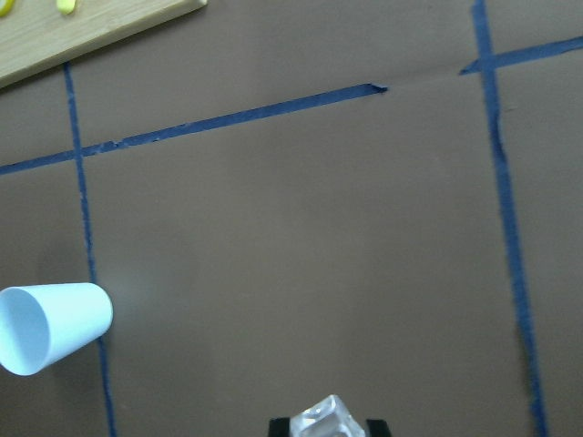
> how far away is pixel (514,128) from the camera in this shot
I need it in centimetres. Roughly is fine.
31 centimetres
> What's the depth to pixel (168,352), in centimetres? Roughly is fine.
41 centimetres
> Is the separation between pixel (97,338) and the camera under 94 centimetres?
yes
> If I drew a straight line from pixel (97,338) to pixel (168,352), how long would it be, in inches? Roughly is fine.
3 inches
